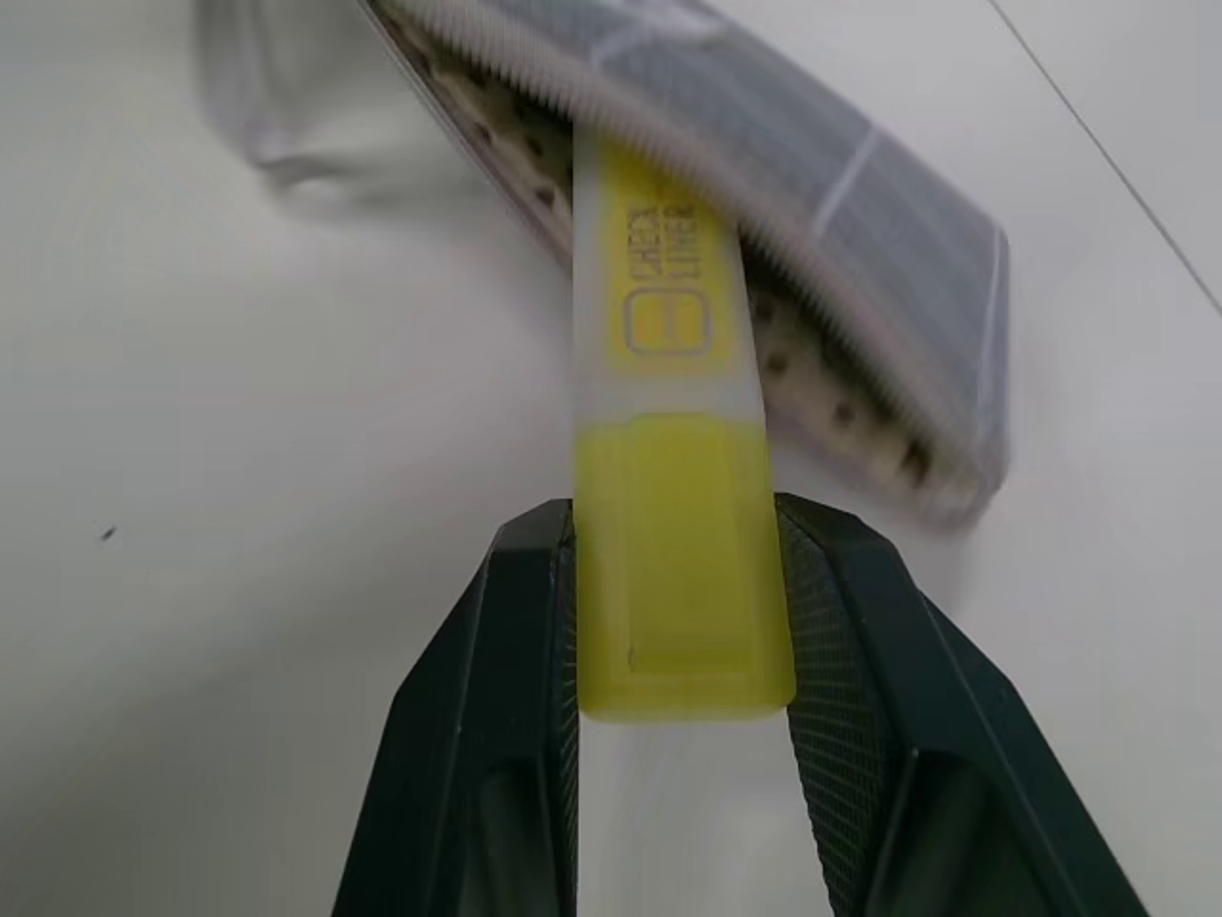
- the yellow highlighter physical width: 0.024 m
- range to the yellow highlighter: 0.086 m
